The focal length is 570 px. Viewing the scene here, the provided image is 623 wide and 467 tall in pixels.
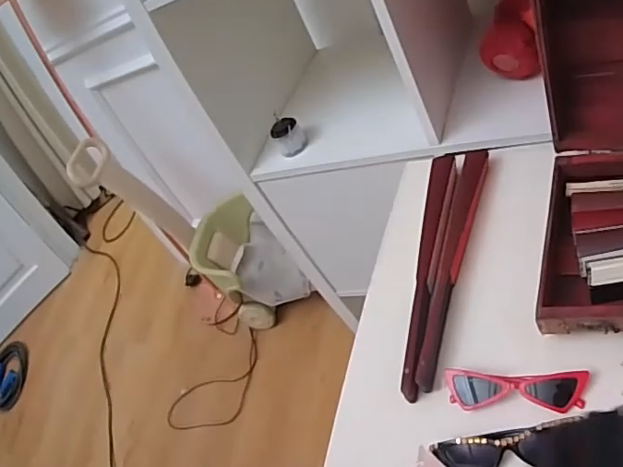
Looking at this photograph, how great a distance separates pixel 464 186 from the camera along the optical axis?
2.262 ft

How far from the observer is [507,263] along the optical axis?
1.990 feet

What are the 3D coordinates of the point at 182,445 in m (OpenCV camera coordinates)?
(-0.441, 0.630, 1.638)

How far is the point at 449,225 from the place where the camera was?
2.153 feet

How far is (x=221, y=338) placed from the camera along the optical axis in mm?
1855

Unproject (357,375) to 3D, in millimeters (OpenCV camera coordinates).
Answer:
(44, 152, 604)

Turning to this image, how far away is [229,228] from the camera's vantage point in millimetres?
1682

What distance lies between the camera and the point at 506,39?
0.74 m

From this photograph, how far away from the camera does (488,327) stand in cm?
57.0

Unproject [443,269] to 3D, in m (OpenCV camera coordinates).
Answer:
(0.147, 0.040, 0.618)

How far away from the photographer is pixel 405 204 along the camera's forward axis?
70.9cm

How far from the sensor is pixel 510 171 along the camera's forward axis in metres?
0.70
